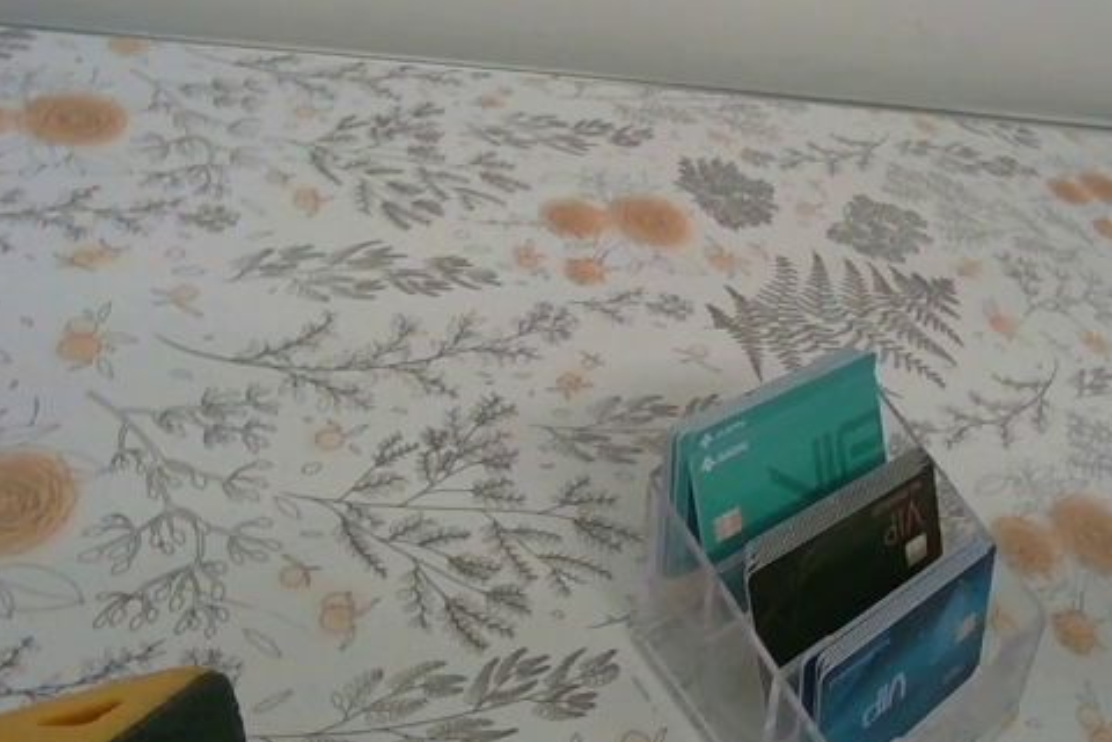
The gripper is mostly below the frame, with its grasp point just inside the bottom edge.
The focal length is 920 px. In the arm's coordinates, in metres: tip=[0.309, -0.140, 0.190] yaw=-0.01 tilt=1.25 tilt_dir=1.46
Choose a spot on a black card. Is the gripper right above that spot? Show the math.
Black card: at (846, 548)
Spot straight below the gripper: below the image
Offset right in the image: about 0.093 m
Offset up in the image: about 0.120 m
Image right, in the arm's axes = (cos(yaw), sin(yaw)) = (cos(-0.01), sin(-0.01)) = (1.000, -0.010)
Image up, in the arm's axes = (-sin(yaw), cos(yaw)) = (0.010, 1.000)
Move = offset right * image right + offset up * image up = 0.093 * (1.000, -0.010) + 0.120 * (0.010, 1.000) = (0.094, 0.119) m
Goal = tip + move = (0.309, -0.140) + (0.094, 0.119) = (0.403, -0.021) m
Length of the move = sqrt(0.094^2 + 0.119^2) = 0.152 m
Lined up (within 0.02 m)? 0.152 >= 0.02, so no
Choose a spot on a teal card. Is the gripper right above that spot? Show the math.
Teal card: at (791, 462)
Spot straight below the gripper: below the image
Offset right in the image: about 0.075 m
Offset up in the image: about 0.146 m
Image right, in the arm's axes = (cos(yaw), sin(yaw)) = (cos(-0.01), sin(-0.01)) = (1.000, -0.010)
Image up, in the arm's axes = (-sin(yaw), cos(yaw)) = (0.010, 1.000)
Move = offset right * image right + offset up * image up = 0.075 * (1.000, -0.010) + 0.146 * (0.010, 1.000) = (0.076, 0.145) m
Goal = tip + move = (0.309, -0.140) + (0.076, 0.145) = (0.385, 0.005) m
Length of the move = sqrt(0.076^2 + 0.145^2) = 0.164 m
Lined up (within 0.02 m)? 0.164 >= 0.02, so no
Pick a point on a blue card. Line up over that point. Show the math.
Blue card: at (900, 678)
Spot straight below the gripper: below the image
Offset right in the image: about 0.115 m
Offset up in the image: about 0.091 m
Image right, in the arm's axes = (cos(yaw), sin(yaw)) = (cos(-0.01), sin(-0.01)) = (1.000, -0.010)
Image up, in the arm's axes = (-sin(yaw), cos(yaw)) = (0.010, 1.000)
Move = offset right * image right + offset up * image up = 0.115 * (1.000, -0.010) + 0.091 * (0.010, 1.000) = (0.116, 0.090) m
Goal = tip + move = (0.309, -0.140) + (0.116, 0.090) = (0.425, -0.050) m
Length of the move = sqrt(0.116^2 + 0.090^2) = 0.147 m
Already lined up (within 0.02 m)? 0.147 >= 0.02, so no
